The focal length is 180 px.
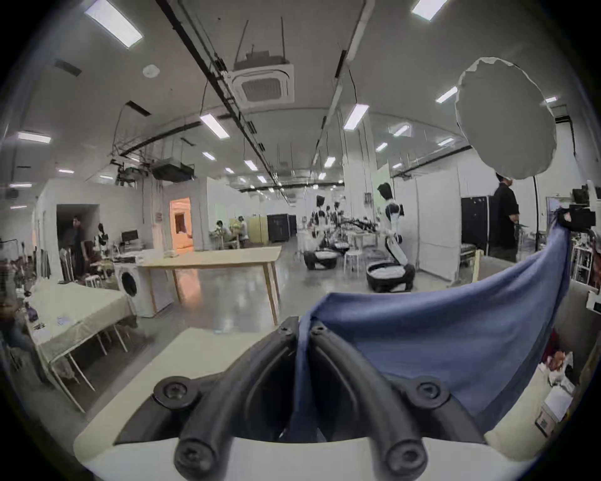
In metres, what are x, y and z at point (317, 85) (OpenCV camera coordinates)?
(0.478, -4.353, 3.702)

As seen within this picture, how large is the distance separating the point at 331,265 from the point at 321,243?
538 millimetres

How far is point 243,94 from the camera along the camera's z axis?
85.72 inches

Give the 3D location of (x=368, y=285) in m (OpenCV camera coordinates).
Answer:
(1.069, 0.704, 2.636)

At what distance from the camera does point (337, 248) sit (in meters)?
4.430

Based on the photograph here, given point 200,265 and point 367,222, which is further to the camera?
point 367,222

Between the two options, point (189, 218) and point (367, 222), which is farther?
point (189, 218)

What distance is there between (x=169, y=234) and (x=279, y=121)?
6.320 meters

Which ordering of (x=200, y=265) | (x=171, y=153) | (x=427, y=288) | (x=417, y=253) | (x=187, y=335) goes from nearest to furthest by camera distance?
(x=187, y=335) < (x=200, y=265) < (x=427, y=288) < (x=417, y=253) < (x=171, y=153)

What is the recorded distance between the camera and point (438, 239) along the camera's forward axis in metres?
2.376

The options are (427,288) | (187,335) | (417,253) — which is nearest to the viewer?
(187,335)

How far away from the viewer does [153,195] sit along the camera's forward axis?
5382 millimetres

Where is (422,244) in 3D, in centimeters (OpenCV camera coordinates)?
(224.3, 5.2, 278.4)

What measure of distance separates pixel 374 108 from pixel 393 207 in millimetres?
5156

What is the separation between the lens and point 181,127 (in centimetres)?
319.6

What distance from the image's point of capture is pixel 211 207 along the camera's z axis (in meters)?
6.318

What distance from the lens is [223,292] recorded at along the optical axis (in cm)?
274.2

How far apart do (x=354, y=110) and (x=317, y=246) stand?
3130mm

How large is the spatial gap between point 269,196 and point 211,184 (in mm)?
2666

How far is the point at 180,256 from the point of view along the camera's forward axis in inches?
78.89

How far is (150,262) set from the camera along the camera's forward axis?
1.623m

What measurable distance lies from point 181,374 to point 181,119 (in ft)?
21.087

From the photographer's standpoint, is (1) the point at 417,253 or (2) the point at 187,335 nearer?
(2) the point at 187,335
